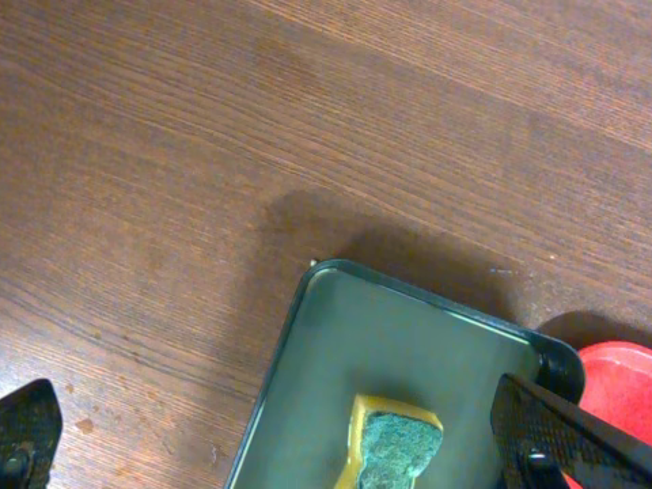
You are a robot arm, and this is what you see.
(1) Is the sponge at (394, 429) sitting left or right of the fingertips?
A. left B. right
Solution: B
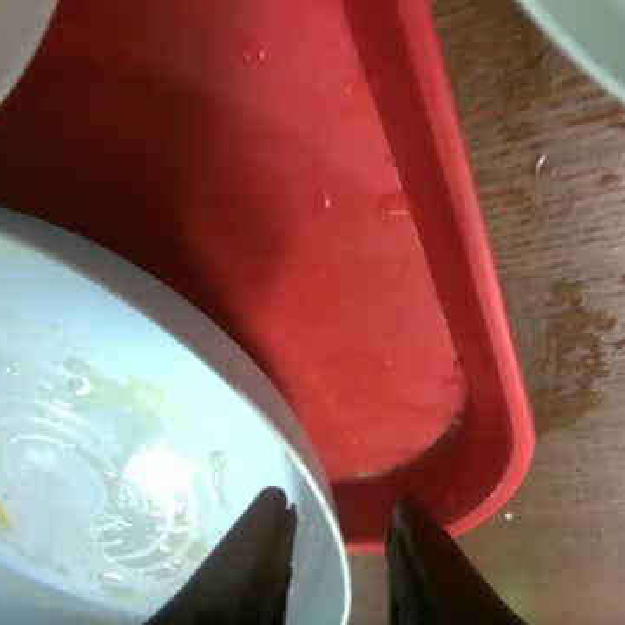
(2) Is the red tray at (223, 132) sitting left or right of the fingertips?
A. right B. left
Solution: B
